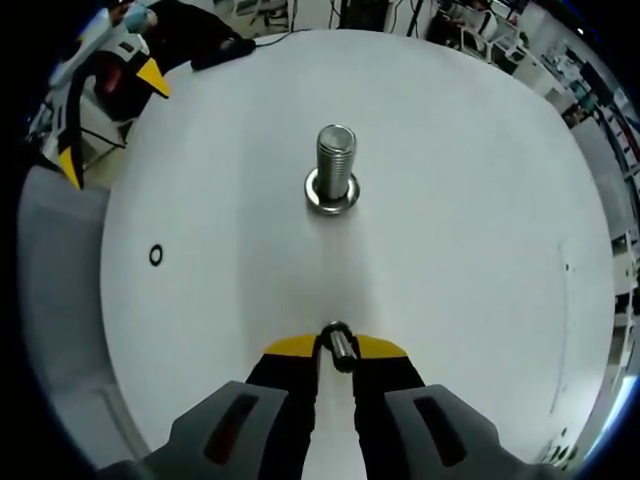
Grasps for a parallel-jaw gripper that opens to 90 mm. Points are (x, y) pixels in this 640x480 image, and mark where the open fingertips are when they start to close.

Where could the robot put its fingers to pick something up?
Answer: [[307, 148], [360, 202]]

